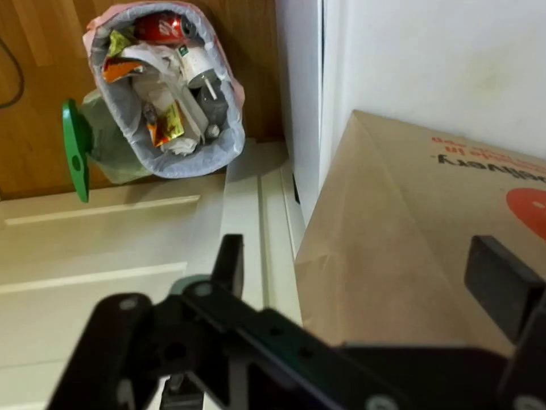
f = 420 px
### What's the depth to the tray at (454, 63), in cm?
42.5 centimetres

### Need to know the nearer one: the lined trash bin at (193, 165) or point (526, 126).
point (526, 126)

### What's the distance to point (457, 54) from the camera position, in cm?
42.1 centimetres

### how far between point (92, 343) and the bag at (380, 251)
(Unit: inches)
9.1 inches

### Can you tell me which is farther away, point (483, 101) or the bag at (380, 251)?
point (483, 101)

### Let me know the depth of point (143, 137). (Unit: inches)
36.8 inches

